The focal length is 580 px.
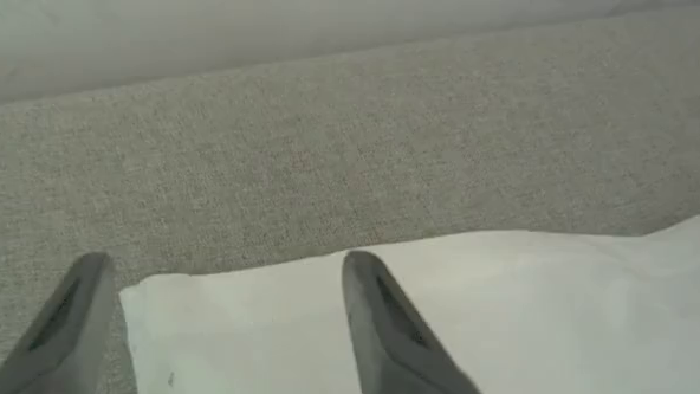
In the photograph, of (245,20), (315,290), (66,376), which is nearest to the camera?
(66,376)

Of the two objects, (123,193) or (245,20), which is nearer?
(123,193)

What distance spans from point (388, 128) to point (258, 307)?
3.83 inches

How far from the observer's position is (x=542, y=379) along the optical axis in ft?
0.661

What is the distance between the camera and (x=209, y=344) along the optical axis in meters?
0.179

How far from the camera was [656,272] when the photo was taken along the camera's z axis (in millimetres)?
237

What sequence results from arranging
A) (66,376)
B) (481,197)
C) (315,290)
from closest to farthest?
(66,376), (315,290), (481,197)

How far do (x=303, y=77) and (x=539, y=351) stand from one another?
138 mm

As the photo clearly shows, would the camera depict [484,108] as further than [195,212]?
Yes

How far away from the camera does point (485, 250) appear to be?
8.77 inches

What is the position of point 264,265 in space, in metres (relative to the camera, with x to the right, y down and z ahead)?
(-0.030, 0.024, 0.199)

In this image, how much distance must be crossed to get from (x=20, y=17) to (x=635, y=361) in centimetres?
31.9

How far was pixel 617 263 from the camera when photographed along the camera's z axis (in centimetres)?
23.4

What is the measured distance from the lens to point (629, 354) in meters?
0.215

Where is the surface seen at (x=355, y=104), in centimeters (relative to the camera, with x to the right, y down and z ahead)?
(0.1, -3.8, 25.0)

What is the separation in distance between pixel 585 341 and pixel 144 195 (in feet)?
0.525

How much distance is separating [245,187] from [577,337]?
0.410ft

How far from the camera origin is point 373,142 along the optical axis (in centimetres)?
24.1

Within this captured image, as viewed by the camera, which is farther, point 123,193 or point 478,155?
point 478,155

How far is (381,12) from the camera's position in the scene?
383mm

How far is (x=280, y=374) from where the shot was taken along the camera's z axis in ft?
0.591

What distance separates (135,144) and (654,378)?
0.198 metres

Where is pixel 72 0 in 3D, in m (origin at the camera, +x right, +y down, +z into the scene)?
(-0.148, -0.105, 0.291)
